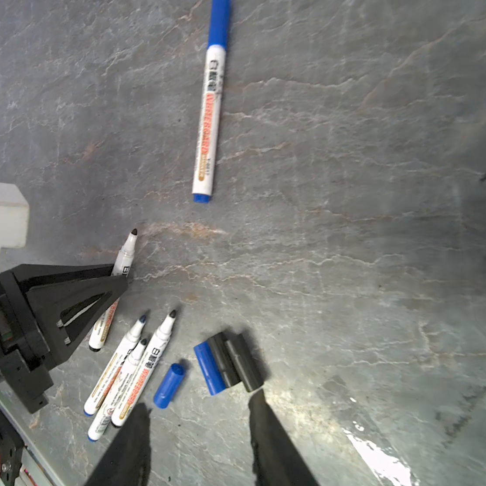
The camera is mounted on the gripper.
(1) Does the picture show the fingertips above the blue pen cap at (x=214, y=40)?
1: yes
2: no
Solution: 2
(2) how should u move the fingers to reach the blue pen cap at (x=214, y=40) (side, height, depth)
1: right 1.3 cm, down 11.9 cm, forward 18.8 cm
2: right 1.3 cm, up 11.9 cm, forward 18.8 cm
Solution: 2
